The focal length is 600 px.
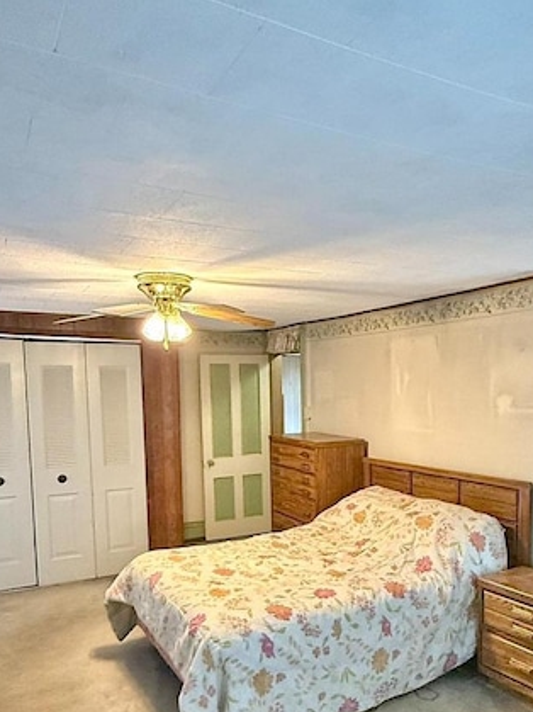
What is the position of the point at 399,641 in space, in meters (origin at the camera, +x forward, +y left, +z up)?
(2.86, -0.70, -1.50)

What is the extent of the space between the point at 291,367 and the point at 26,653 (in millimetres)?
3763

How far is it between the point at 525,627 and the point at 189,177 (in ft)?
8.75

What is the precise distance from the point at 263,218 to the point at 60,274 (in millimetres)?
1535

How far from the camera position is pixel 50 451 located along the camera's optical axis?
5.21 m

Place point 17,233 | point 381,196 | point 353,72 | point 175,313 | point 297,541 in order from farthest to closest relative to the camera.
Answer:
1. point 297,541
2. point 175,313
3. point 17,233
4. point 381,196
5. point 353,72

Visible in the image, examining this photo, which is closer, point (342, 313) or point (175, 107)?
point (175, 107)

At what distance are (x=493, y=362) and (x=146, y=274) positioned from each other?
7.17ft

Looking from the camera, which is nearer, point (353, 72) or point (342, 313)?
point (353, 72)

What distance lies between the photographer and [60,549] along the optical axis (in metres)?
5.17

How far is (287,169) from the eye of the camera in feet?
6.02

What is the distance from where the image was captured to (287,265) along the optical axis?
3.12m

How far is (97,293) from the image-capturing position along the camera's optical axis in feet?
13.2

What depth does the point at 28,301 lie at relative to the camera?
448cm

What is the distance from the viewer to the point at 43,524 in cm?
513

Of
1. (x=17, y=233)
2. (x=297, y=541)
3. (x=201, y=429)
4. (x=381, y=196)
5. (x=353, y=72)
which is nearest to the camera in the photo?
(x=353, y=72)

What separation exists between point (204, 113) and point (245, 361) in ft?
16.5

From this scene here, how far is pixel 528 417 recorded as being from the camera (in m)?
3.49

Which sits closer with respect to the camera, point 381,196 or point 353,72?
point 353,72

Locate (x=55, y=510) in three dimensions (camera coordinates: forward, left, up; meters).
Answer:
(5.19, 1.80, -1.38)

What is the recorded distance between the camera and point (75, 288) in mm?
3828

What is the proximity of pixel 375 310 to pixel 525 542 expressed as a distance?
86.0 inches

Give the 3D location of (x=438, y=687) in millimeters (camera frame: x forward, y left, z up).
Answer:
(2982, -958, -1843)
